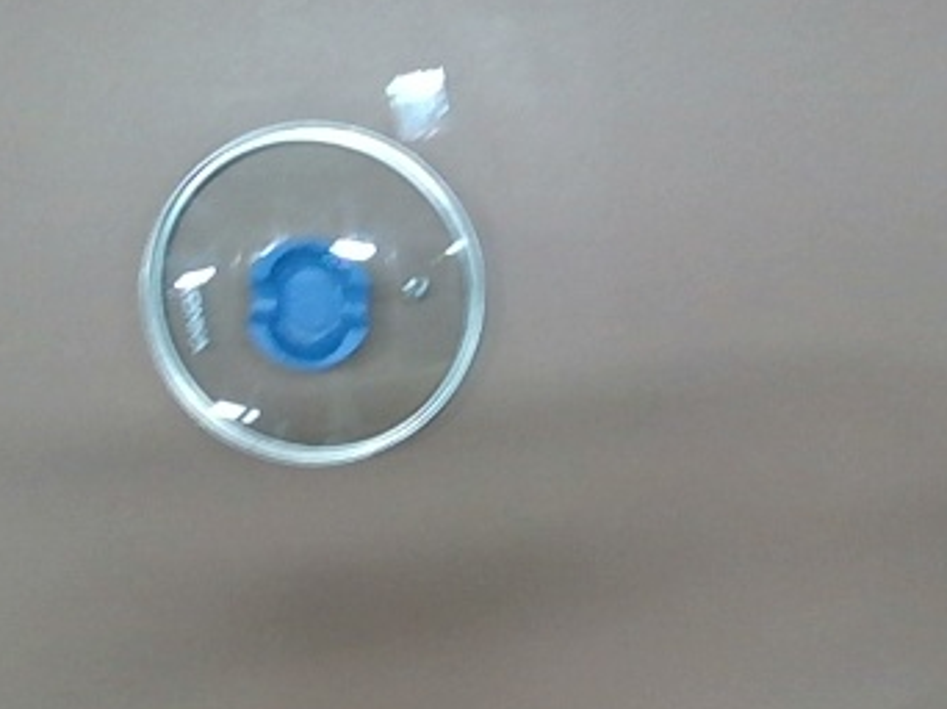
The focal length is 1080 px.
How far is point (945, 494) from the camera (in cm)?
59.1
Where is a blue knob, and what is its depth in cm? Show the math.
Position in the image: (311, 292)
Edge pixels: (310, 239), (310, 369)
Span in the image = 369 - 239 = 130 px
Actual span ~ 6.0 cm
Depth = focal length * actual span / span in the image = 1080 * 6.0 / 130 = 49.8 cm
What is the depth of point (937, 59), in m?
0.541
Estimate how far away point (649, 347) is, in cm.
56.4
